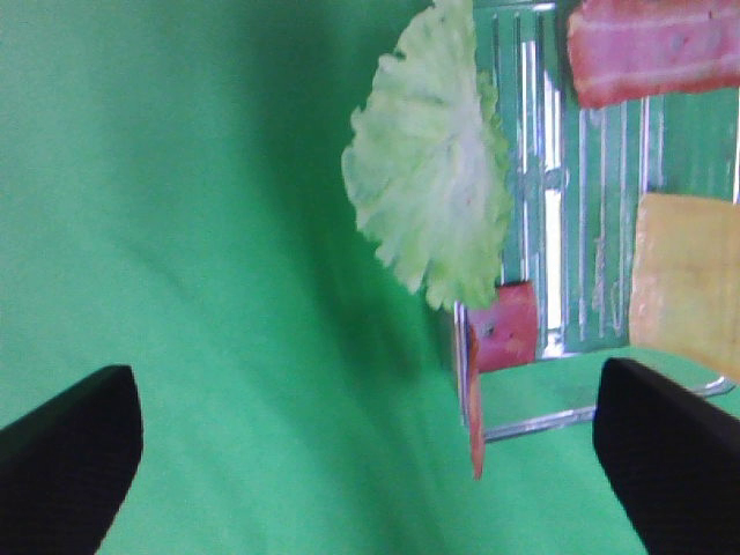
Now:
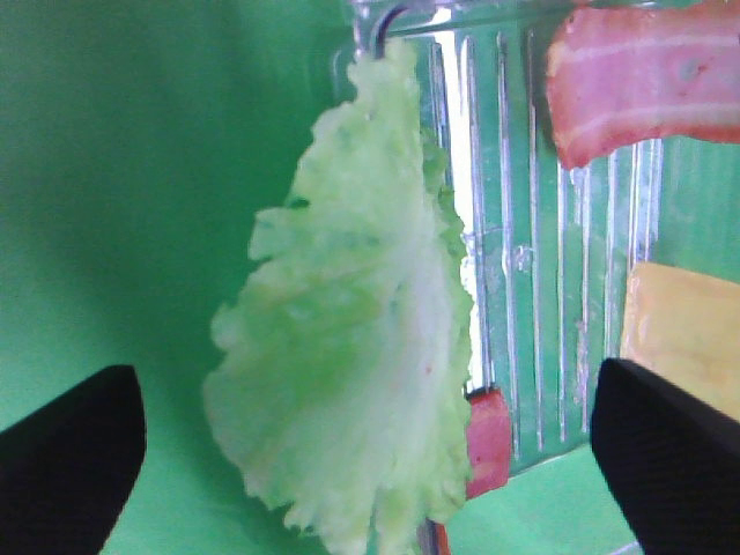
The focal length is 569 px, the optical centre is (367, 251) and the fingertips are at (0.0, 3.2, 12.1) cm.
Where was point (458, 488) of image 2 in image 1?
[484, 296]
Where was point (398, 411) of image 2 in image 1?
[446, 216]
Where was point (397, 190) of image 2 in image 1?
[455, 78]
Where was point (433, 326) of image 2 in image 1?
[474, 176]
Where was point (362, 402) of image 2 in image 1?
[425, 201]
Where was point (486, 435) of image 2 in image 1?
[517, 316]
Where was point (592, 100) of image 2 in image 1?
[605, 60]
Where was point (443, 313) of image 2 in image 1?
[482, 173]
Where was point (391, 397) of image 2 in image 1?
[442, 204]
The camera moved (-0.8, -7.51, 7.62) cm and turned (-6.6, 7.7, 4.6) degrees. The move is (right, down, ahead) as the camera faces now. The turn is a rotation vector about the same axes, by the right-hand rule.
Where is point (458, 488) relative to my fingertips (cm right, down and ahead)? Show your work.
Same point in image 1: (484, 296)
Lens distortion: small
Corrected for the turn = (484, 296) rotated by (6.6, -7.7, -4.6) degrees = (406, 224)
Parallax in y = 224 - 488 = -264 px
Pixels from centre = 224 - 251 = -27 px
Depth = (focal length * move down - pixels from centre * move ahead) / parallax = (569 * (-7.51) - (-27) * 7.62) / (-264) = (-4273.19 - (-205.74)) / (-264) = -4067.45 / (-264) = 15.4 cm
Right of the camera = (x - centre x) * depth / focal length = (458 - 367) * 15.4 / 569 = 2.5 cm
Down from the camera = (y - centre y) * depth / focal length = (488 - 251) * 15.4 / 569 = 6.4 cm
From the fingertips = (right, down, depth) - fingertips = (2.5, 6.4, 15.4) - (0.0, 3.2, 12.1) = (2.5, 3.2, 3.3) cm
Between the fingers? no
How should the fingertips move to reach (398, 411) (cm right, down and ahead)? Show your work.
Same point in image 1: (446, 216)
Lens distortion: small
Corrected for the turn = (446, 216) rotated by (6.6, -7.7, -4.6) degrees = (364, 147)
Parallax in y = 147 - 411 = -264 px
Pixels from centre = 147 - 251 = -104 px
Depth = (focal length * move down - pixels from centre * move ahead) / parallax = (569 * (-7.51) - (-104) * 7.62) / (-264) = (-4273.19 - (-792.48)) / (-264) = -3480.71 / (-264) = 13.2 cm
Right of the camera = (x - centre x) * depth / focal length = (398 - 367) * 13.2 / 569 = 0.7 cm
Down from the camera = (y - centre y) * depth / focal length = (411 - 251) * 13.2 / 569 = 3.7 cm
From the fingertips = (right, down, depth) - fingertips = (0.7, 3.7, 13.2) - (0.0, 3.2, 12.1) = (0.7, 0.5, 1.1) cm
Between the fingers? maybe
